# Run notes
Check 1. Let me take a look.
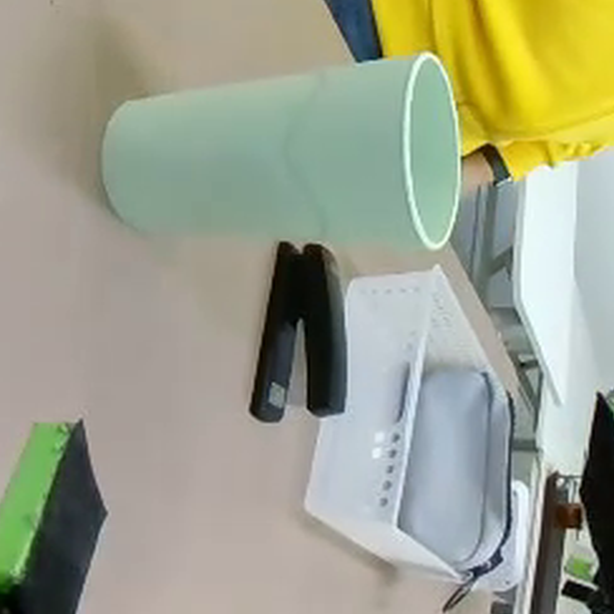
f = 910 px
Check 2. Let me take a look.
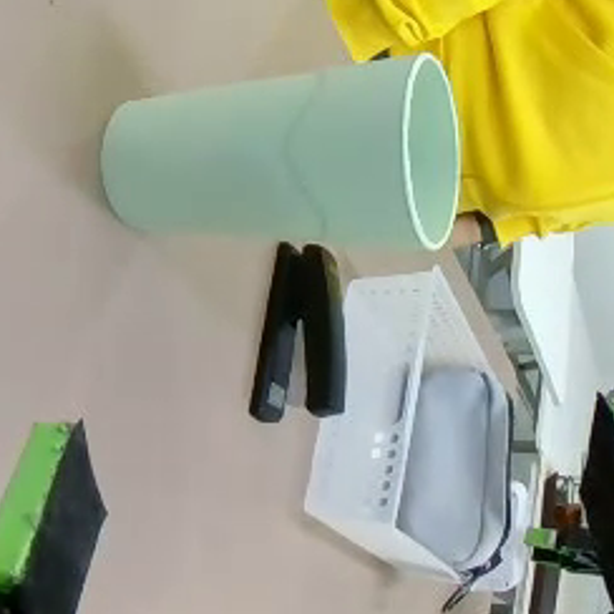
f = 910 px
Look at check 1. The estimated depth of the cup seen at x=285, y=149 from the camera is three hundred eighty-nine millimetres.
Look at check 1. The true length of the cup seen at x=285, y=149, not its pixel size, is one hundred seventy-six millimetres.
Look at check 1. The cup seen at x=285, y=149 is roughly seventy-five millimetres across.
